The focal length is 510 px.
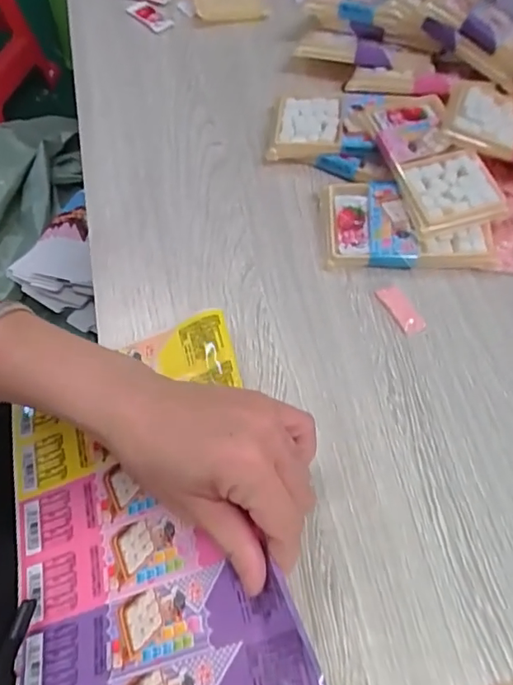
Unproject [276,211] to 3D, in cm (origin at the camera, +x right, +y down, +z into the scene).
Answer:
(1.8, -11.6, 45.5)

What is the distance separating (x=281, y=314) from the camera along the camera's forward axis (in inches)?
15.78

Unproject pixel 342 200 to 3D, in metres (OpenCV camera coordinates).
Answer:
(0.073, -0.120, 0.437)

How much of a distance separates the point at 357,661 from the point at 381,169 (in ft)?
1.26

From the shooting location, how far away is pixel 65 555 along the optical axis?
322 mm

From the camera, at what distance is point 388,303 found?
408 millimetres

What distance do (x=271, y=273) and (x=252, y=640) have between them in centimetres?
26.0

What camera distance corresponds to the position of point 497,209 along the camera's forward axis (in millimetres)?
417

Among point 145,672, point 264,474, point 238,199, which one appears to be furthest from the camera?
point 238,199

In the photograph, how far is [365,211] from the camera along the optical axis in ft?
1.42

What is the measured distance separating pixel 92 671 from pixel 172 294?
258 mm

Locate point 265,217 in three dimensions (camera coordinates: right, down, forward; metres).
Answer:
(0.008, -0.110, 0.453)

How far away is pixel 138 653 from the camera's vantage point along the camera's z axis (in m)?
0.28

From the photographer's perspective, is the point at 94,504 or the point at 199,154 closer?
the point at 94,504

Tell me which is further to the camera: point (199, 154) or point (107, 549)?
point (199, 154)

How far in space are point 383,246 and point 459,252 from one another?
62 millimetres

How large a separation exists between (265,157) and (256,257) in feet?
0.35

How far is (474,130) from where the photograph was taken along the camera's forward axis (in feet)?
1.41

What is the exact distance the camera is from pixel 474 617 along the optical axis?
0.30 m

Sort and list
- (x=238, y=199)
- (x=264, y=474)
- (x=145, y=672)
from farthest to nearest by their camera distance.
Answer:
(x=238, y=199) > (x=145, y=672) > (x=264, y=474)

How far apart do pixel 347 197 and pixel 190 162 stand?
162mm

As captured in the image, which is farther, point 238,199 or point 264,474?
point 238,199

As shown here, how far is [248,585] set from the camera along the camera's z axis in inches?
10.17
